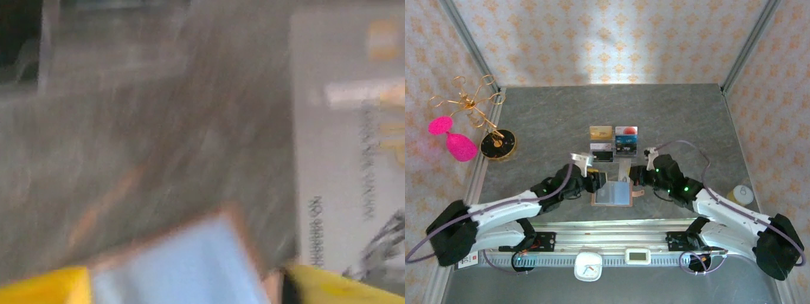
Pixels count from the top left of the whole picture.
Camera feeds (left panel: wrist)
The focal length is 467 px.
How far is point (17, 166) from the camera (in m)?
0.209
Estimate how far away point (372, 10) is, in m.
0.137
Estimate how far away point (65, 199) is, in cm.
21.4
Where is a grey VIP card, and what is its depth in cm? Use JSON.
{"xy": [385, 144], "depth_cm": 14.1}
